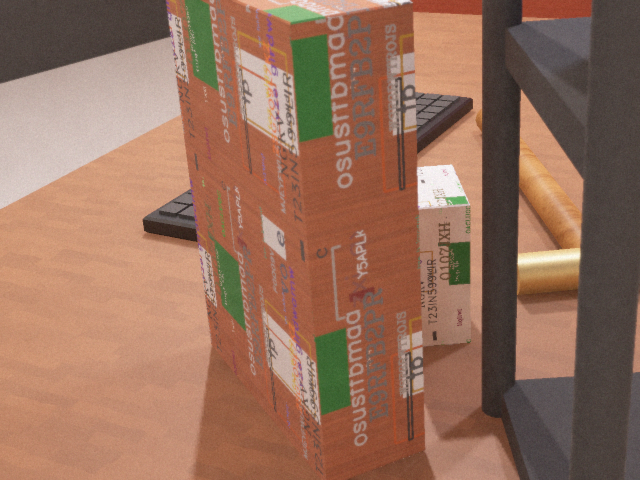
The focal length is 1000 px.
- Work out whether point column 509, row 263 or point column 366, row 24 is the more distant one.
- Point column 509, row 263.
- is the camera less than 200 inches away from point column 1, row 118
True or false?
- True.
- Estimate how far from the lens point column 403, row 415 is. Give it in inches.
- Roughly 19.3 inches.
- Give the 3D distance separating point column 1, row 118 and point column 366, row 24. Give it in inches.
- Roughly 118.3 inches.
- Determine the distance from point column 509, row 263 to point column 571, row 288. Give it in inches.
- Roughly 6.5 inches.
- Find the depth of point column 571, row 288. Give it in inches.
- Roughly 25.2 inches.
